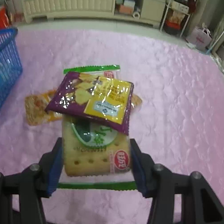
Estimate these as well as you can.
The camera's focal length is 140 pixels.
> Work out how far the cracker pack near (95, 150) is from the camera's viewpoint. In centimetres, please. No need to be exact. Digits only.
9
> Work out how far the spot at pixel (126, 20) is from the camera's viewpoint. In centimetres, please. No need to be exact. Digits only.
135
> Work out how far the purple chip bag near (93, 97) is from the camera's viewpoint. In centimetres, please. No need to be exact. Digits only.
11
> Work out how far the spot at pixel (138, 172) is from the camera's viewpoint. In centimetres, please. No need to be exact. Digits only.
8
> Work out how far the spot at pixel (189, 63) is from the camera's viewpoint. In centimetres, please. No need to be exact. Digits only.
40
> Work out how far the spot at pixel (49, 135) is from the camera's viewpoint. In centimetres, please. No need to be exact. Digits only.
23
